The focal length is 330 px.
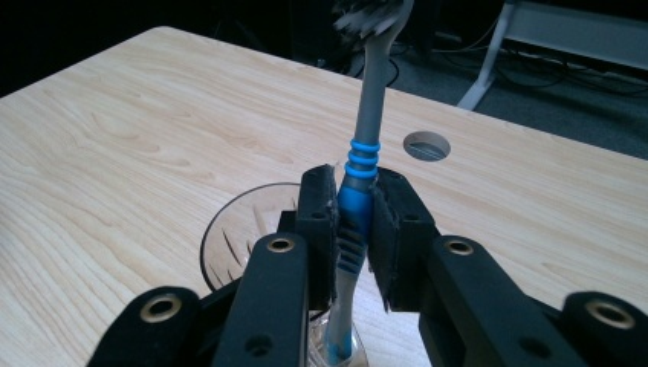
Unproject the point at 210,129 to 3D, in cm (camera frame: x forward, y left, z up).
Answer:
(39.4, 13.4, 6.4)

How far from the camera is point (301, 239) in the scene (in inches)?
2.94

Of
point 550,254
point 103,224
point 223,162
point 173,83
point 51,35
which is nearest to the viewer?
point 550,254

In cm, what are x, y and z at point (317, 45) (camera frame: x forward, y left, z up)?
(155.3, 2.9, 64.7)

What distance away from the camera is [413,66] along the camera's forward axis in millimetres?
1757

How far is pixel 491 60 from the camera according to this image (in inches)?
57.01

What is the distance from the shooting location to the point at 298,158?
1.160 feet

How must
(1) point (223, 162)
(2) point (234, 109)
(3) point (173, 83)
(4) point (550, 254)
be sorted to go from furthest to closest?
(3) point (173, 83), (2) point (234, 109), (1) point (223, 162), (4) point (550, 254)

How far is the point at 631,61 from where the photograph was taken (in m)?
1.224

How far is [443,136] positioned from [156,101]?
0.367 meters

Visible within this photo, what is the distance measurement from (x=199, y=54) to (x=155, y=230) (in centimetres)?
34.1

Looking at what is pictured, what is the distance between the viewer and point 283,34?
5.051 feet

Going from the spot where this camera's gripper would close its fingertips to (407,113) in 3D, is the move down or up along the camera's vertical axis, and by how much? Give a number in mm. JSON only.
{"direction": "up", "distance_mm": 89}

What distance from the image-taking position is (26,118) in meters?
0.428

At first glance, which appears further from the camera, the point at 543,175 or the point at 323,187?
the point at 543,175

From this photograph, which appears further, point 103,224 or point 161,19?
point 161,19

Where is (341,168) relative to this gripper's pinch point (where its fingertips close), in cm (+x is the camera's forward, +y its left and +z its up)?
(22.6, -1.0, 2.1)

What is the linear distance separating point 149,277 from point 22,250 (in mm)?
130

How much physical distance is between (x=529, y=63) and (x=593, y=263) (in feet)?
6.072

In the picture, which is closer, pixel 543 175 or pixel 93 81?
pixel 543 175

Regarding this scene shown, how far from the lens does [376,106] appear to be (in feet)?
0.289

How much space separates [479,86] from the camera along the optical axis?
5.016 feet

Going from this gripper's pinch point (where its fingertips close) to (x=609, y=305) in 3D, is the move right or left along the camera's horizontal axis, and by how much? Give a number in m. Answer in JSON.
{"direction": "right", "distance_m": 0.041}

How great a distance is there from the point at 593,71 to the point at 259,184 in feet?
6.499

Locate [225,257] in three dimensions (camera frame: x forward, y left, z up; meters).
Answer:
(0.192, 0.057, -0.043)

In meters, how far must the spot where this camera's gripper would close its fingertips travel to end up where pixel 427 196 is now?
0.216

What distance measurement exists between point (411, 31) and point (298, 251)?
1775mm
